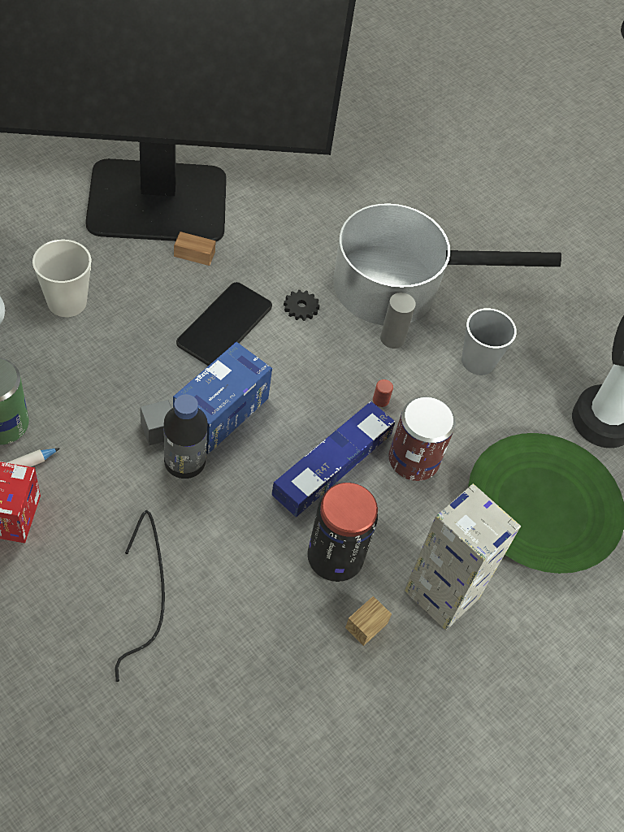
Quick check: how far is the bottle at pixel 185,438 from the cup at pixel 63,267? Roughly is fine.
about 0.4 m
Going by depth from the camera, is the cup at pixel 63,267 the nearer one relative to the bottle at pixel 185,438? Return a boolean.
false
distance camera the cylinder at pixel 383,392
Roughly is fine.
about 1.5 m
